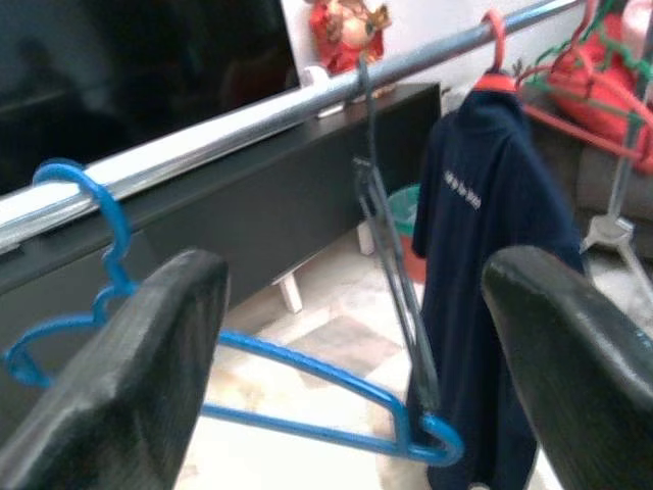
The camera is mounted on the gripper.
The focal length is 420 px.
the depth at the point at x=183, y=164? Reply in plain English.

The z-distance from the camera to the point at x=183, y=164 is 20.1cm.

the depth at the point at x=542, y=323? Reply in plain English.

The z-distance from the camera to the point at x=542, y=323 is 7.7cm.

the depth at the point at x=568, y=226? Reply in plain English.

The z-distance from the camera to the point at x=568, y=226 is 38.5cm.

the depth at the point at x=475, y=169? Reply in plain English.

The z-distance from the camera to the point at x=475, y=169 is 45.4cm.

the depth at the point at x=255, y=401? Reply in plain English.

The z-distance from the camera to the point at x=255, y=401 is 106.7cm.

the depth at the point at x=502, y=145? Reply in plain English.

The z-distance from the camera to the point at x=502, y=145 is 41.9cm.

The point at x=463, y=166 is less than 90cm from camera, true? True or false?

true

